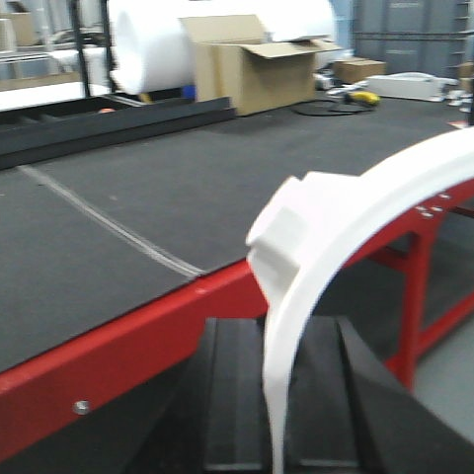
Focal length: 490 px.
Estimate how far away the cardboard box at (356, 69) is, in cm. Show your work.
True span ≈ 27.1 cm
Endpoints: (335, 74), (384, 63)
Span in pixels = √((384 − 335)² + (74 − 63)²) = 50 px
Depth = focal length × true span / span in pixels = 490 × 27.1 / 50 = 265.6 cm
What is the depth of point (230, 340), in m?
0.108
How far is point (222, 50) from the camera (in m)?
2.075
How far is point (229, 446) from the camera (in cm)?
8.0
